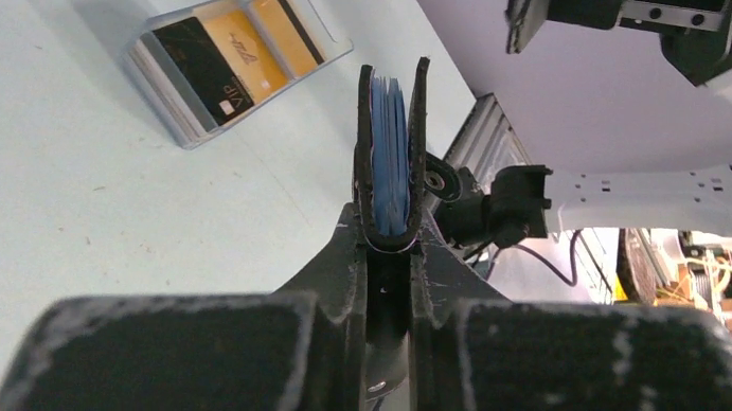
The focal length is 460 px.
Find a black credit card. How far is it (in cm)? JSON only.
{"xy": [184, 39], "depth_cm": 35.0}
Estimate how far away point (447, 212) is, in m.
0.60
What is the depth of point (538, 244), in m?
0.82
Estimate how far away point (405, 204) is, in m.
0.11
